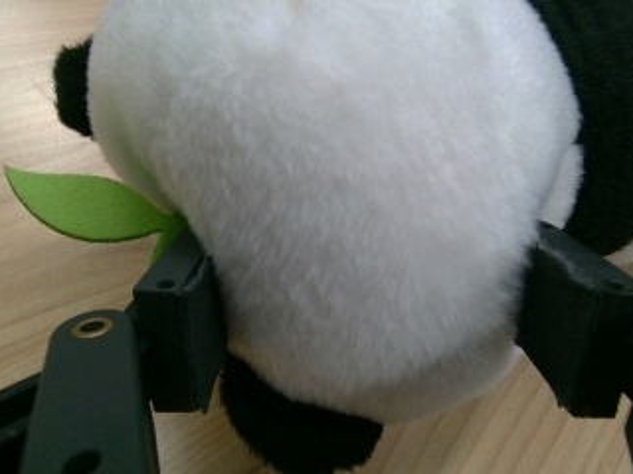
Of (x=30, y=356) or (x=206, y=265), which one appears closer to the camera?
(x=206, y=265)

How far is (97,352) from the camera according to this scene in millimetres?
63

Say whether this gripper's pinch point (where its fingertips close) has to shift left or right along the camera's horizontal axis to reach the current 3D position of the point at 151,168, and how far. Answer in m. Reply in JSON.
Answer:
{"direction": "left", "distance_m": 0.050}

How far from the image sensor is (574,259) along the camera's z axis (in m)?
0.074

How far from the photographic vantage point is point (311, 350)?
9.1 centimetres

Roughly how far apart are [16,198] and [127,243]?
4.6 cm

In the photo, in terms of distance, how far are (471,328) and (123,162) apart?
0.085 m

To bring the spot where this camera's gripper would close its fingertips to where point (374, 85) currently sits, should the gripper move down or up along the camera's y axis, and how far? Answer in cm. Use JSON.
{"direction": "up", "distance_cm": 3.7}

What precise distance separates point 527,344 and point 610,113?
59mm

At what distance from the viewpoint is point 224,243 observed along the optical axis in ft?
0.265

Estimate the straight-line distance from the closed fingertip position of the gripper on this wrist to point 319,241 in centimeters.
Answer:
3.2

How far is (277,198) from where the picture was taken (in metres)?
0.084

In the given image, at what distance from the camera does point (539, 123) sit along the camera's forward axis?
91 mm

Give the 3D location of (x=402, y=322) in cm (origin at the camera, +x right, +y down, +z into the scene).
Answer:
(1.8, 1.7, 8.7)

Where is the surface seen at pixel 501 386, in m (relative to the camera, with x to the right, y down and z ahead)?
(0.067, 0.054, 0.154)

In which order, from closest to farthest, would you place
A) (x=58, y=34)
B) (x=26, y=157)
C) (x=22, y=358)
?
(x=22, y=358), (x=26, y=157), (x=58, y=34)

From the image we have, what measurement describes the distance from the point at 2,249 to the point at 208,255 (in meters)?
0.108

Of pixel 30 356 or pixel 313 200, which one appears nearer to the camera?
pixel 313 200

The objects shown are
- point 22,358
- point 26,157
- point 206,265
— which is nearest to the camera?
point 206,265

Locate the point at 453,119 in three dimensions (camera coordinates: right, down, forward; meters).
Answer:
(0.027, -0.023, 0.084)

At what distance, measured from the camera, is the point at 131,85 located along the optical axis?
9.2 cm

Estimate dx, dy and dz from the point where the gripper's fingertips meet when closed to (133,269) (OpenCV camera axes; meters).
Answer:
(-0.076, 0.004, 0.039)

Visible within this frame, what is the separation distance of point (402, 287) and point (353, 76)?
42mm

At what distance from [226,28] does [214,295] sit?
5.3 cm

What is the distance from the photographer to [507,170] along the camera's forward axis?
0.088m

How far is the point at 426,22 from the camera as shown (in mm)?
85

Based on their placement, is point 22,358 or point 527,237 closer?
point 527,237
